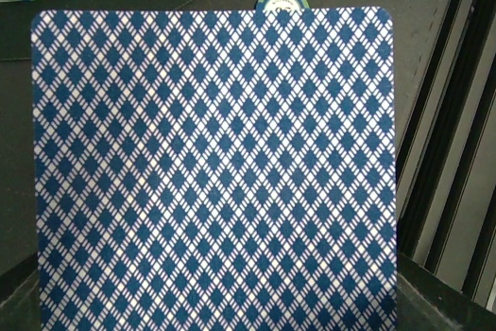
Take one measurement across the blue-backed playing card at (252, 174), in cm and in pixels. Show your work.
Actual span ≈ 6.4 cm
Edges: (35, 177), (395, 173)
Apparent span = √((395 - 35)² + (177 - 173)²) = 360 px
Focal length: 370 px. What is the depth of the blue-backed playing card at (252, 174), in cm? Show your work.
Depth = focal length · actual span / apparent span = 370 · 6.4 / 360 = 6.6 cm
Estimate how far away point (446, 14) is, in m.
0.273
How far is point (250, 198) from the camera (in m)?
0.065
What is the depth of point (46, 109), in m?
0.063
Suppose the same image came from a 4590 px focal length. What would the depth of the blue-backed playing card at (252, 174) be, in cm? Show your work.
Depth = focal length · actual span / apparent span = 4590 · 6.4 / 360 = 81.6 cm
